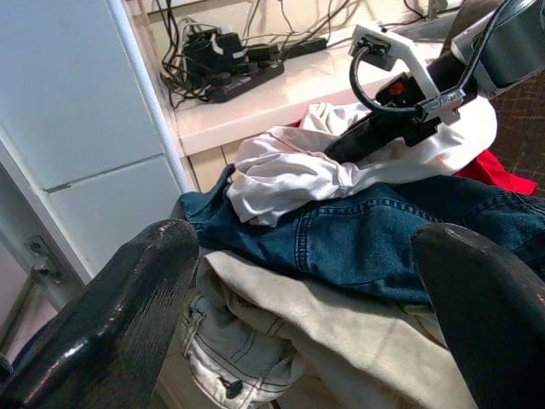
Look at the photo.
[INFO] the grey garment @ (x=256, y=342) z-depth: 30.6 centimetres
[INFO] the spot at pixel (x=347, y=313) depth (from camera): 25.4 centimetres
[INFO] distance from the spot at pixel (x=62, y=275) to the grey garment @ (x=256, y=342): 24.9 centimetres
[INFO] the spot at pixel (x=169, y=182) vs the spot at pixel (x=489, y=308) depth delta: 30.0 centimetres
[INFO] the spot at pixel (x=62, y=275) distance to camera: 39.6 centimetres
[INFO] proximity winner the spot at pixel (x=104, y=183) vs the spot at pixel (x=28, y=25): the spot at pixel (x=28, y=25)
